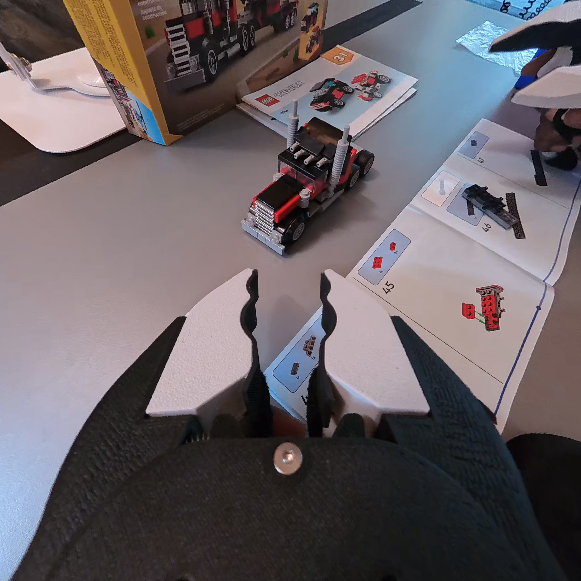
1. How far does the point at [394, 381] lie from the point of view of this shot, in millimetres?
I'd estimate 69 mm.
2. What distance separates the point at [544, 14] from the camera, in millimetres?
Its depth is about 176 mm.
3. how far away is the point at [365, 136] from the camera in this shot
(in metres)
0.262 m.
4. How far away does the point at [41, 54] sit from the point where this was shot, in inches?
Somewhere near 63.0 in.
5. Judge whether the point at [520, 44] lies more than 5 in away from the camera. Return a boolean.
true
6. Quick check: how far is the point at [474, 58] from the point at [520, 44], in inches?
About 10.6 in.
